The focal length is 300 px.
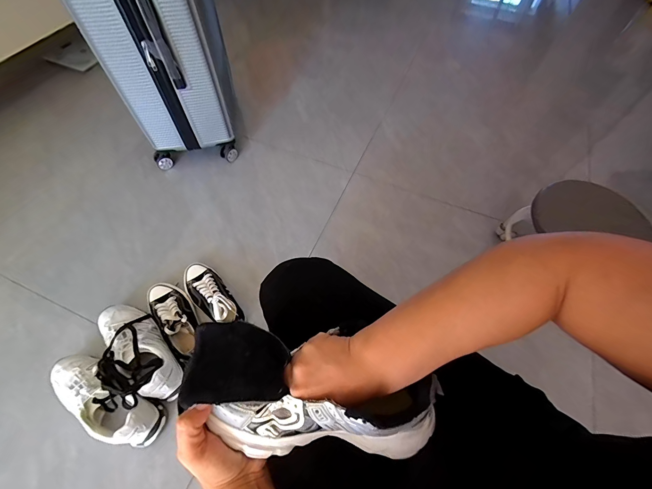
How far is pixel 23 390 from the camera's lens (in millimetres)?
702

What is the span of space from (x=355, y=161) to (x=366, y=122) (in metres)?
0.28

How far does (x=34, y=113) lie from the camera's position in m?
1.34

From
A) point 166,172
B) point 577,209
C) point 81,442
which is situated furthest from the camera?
point 166,172

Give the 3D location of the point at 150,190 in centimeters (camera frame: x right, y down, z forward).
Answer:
(-61.3, -18.7, 106.0)

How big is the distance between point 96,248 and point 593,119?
5.824 ft

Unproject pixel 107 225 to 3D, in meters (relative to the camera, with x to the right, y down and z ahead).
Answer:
(-0.708, -0.062, 0.981)

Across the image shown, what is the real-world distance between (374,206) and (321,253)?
283 millimetres

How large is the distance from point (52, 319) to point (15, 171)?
74.2cm

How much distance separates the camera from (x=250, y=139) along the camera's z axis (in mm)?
1240

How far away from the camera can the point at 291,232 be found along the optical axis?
971 mm

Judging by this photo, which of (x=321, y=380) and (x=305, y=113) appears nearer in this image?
(x=321, y=380)

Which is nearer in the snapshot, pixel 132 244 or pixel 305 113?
pixel 132 244

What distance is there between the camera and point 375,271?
0.93 metres

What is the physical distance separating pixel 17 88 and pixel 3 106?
0.377 ft

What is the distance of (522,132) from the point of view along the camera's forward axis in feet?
4.02

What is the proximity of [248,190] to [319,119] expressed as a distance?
48.1 cm

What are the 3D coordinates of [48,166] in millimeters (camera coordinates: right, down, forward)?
(-1038, -292, 1134)

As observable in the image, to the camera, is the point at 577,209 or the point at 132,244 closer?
the point at 577,209

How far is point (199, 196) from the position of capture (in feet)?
3.56

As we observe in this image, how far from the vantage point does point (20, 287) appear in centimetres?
87.4

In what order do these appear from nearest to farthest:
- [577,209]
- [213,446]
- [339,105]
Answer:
1. [213,446]
2. [577,209]
3. [339,105]

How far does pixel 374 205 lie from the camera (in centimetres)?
107.2
